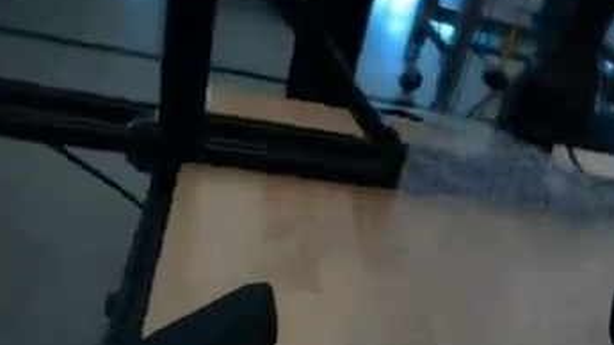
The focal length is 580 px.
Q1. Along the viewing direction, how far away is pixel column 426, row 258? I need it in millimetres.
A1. around 529 millimetres

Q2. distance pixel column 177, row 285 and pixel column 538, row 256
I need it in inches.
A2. around 14.3 inches

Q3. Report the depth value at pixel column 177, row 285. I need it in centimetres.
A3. around 43.7 centimetres

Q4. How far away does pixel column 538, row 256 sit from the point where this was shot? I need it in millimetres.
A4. around 575 millimetres

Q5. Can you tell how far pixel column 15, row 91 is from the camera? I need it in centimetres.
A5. around 54.7 centimetres

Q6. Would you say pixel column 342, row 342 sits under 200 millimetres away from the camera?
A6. no

